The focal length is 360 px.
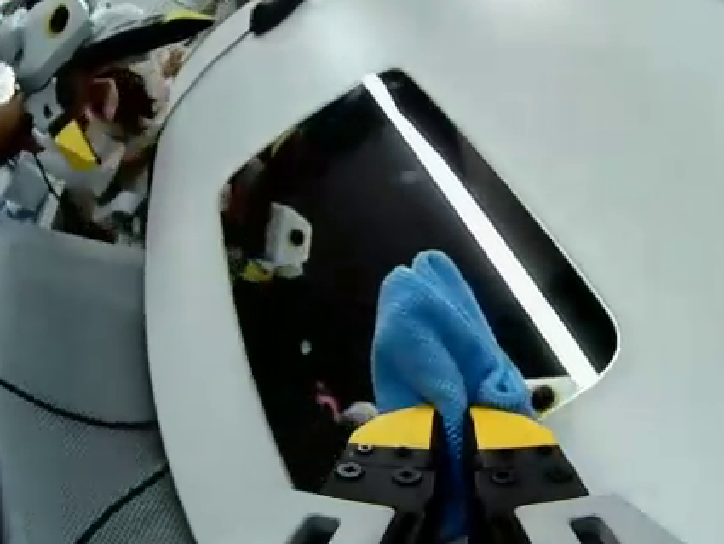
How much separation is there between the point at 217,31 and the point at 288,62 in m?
0.367

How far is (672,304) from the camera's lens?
0.104 metres

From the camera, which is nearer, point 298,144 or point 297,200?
point 297,200

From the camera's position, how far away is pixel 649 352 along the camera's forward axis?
0.341ft

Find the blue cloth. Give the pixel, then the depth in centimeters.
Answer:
[442,341], 12.1 centimeters

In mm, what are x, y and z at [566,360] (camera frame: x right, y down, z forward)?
(75, 35, 117)

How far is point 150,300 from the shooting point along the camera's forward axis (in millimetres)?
264

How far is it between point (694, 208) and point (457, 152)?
0.123 meters

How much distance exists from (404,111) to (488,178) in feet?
0.247

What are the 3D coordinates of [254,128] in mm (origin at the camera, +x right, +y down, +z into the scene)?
(-95, -117, 278)

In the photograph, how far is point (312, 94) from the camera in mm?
258

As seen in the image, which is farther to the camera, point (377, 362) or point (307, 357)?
point (307, 357)

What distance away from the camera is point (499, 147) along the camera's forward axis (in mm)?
166

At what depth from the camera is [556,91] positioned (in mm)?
163

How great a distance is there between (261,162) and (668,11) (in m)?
0.338

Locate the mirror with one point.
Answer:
[382, 256]

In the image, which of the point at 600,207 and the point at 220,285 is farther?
the point at 220,285

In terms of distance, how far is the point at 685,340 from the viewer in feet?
0.318

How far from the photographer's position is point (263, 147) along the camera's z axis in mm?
258
